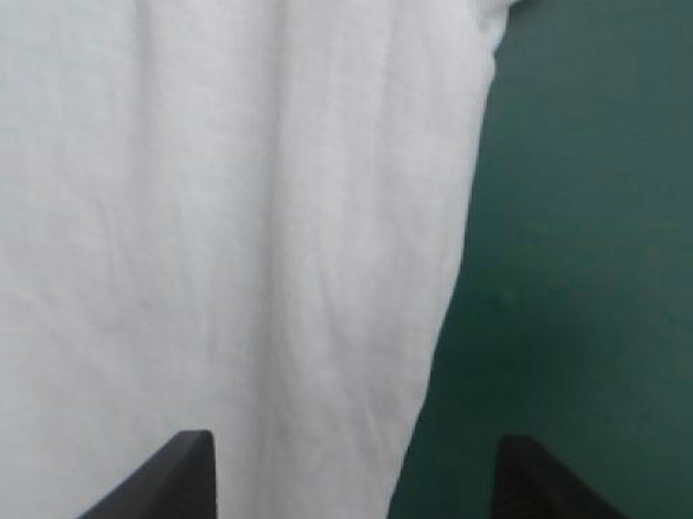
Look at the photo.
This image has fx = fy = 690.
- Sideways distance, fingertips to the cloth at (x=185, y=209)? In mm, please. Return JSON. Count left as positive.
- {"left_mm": 40}
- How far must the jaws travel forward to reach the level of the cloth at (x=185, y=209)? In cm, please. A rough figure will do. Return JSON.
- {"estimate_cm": 6}
